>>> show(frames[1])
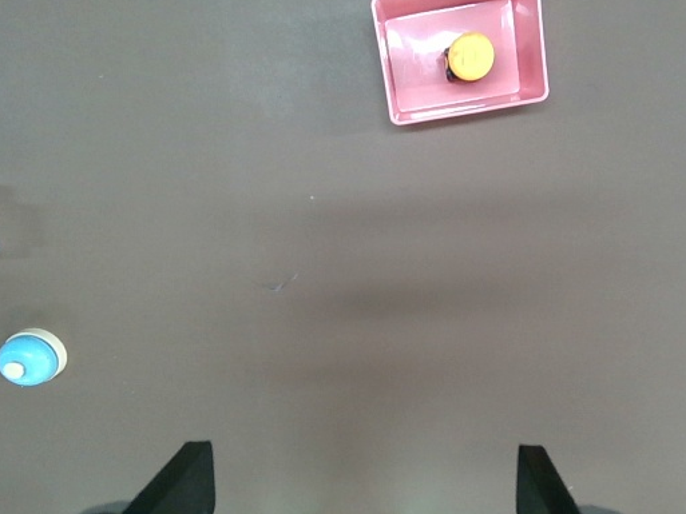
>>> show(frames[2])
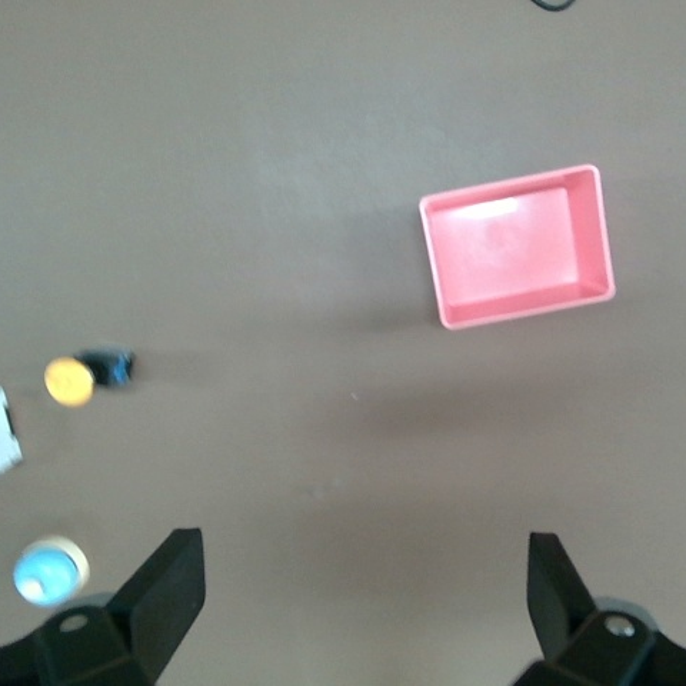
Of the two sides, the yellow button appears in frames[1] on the right.
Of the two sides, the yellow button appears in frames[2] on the left.
